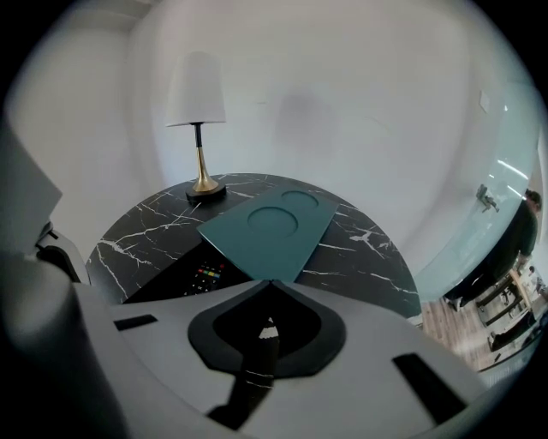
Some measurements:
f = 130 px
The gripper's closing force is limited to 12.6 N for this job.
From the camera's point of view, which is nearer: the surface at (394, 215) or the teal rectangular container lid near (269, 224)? the teal rectangular container lid near (269, 224)
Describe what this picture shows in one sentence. A wrist-mounted camera looks over a gripper at a dark table holding a lamp, a teal tray and a black object with colored buttons, with a person off to the right.
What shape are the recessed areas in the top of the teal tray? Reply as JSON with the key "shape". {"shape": "circle"}
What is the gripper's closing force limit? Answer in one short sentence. The closing force limit is 12.6 N.
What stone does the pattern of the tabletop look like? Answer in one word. Marble
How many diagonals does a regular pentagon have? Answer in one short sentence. A regular pentagon has five diagonals.
